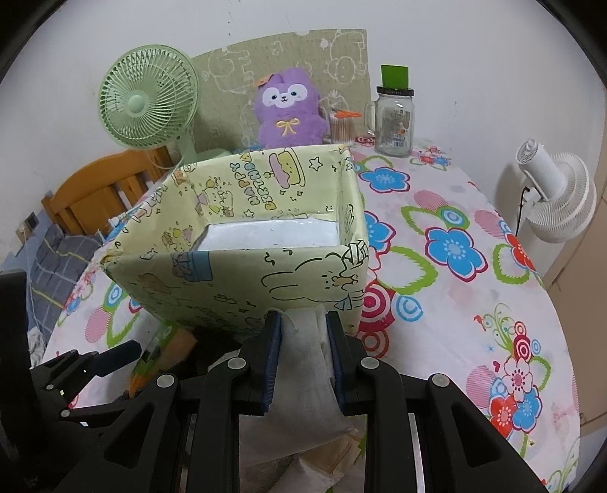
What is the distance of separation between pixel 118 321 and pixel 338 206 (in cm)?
29.0

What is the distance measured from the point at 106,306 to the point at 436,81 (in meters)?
0.769

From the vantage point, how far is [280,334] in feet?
0.356

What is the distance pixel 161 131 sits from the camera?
0.319 m

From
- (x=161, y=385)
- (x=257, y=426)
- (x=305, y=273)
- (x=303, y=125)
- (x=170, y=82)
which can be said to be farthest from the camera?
(x=303, y=125)

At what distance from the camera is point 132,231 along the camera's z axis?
0.167m

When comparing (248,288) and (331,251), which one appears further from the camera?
(248,288)

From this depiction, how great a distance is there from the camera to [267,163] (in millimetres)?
225

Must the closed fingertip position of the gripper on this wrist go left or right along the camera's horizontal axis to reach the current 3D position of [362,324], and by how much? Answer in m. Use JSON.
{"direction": "right", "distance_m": 0.049}

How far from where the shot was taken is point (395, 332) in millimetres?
173

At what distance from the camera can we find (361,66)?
375 millimetres

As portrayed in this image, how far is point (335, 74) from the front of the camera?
1.304ft

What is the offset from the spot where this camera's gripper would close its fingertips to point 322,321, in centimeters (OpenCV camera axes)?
(0.9, -0.7, -2.0)

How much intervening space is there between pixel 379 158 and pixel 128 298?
47.2 centimetres

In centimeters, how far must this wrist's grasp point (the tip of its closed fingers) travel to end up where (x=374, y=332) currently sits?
7.7

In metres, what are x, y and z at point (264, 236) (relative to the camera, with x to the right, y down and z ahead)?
(-0.042, -0.027, 0.262)

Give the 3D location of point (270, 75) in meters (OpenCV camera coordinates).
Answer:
(-0.066, -0.391, 0.380)

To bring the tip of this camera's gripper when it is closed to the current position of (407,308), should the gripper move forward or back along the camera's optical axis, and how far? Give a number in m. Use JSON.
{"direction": "forward", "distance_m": 0.056}

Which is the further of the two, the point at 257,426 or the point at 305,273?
the point at 305,273

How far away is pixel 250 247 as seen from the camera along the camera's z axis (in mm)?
255

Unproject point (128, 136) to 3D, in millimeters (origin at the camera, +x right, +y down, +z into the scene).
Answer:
(-322, -229, 300)

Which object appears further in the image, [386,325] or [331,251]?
[386,325]

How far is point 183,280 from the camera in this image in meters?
0.129

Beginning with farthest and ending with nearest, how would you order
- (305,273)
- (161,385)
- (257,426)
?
(305,273)
(257,426)
(161,385)

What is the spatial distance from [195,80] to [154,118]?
0.096 metres

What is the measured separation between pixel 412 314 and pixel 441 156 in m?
0.402
